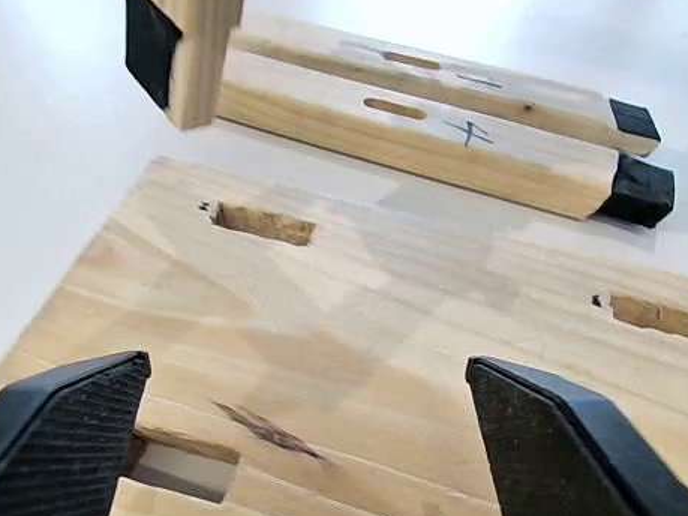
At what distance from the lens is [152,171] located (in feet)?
0.587

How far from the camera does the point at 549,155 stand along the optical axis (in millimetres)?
227

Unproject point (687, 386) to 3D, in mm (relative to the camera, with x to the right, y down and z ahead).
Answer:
(106, 40, 142)

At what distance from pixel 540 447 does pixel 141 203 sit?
0.149 metres

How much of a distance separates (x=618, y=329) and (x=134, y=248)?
0.163 m

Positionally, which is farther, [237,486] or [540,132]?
[540,132]

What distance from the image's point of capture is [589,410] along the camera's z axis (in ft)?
0.215

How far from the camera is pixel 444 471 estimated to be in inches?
4.37

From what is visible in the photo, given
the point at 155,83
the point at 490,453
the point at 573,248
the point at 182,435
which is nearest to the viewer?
the point at 490,453

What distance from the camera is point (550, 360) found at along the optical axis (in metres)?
0.141

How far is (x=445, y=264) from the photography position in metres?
0.165

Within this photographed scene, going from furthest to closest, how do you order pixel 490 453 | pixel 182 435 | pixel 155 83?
pixel 155 83, pixel 182 435, pixel 490 453

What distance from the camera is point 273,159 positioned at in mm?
234

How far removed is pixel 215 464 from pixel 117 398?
4.0cm

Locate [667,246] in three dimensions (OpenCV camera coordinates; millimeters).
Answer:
(150, -4, 224)

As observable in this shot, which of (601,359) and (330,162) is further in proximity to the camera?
(330,162)

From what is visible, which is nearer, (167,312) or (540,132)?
(167,312)

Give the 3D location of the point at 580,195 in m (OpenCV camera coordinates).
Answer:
(0.108, -0.027, 0.221)

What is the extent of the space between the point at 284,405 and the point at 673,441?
0.111 metres

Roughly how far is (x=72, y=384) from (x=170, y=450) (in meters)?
0.052

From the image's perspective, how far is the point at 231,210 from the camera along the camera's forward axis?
17.2 centimetres

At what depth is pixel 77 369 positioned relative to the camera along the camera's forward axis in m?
0.073

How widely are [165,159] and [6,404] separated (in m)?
0.141
